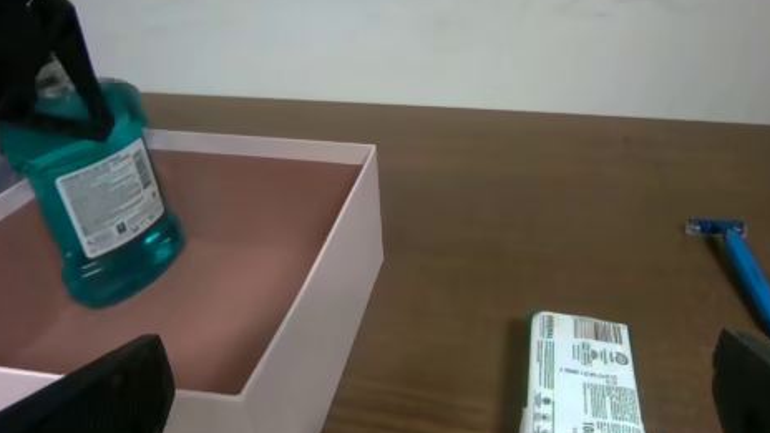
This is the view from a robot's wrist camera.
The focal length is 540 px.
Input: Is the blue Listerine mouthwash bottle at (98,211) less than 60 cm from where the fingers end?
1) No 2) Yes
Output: 2)
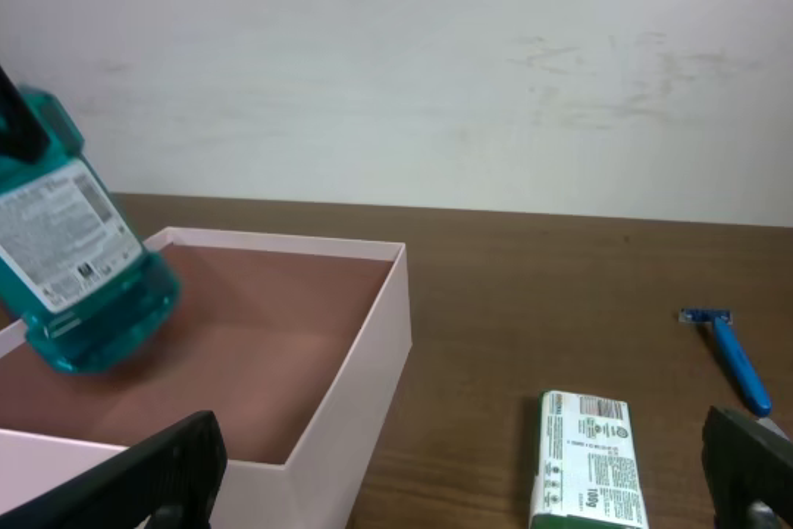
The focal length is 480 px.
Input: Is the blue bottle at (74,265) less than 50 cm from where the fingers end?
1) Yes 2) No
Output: 1)
